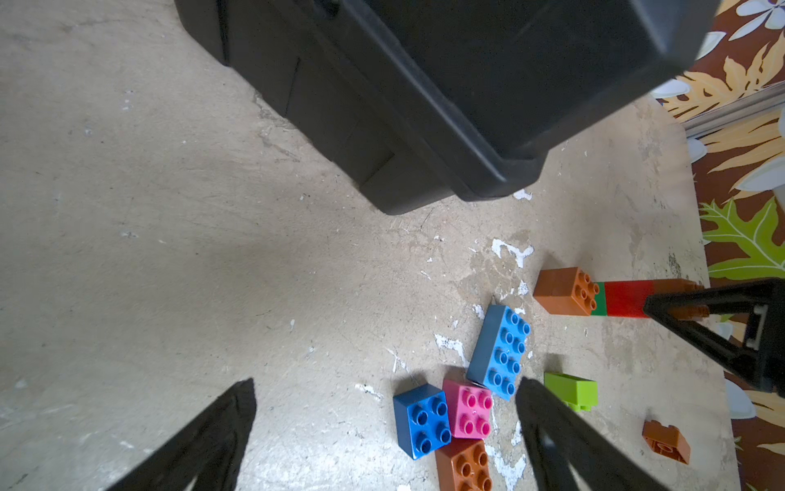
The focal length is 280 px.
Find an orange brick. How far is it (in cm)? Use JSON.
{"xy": [565, 290], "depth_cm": 25.6}
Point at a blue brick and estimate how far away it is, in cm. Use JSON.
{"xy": [421, 404], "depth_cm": 18.3}
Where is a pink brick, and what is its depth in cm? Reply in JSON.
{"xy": [470, 401], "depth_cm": 20.0}
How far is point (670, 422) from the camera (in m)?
0.374
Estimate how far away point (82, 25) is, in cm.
14.7
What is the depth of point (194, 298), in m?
0.150
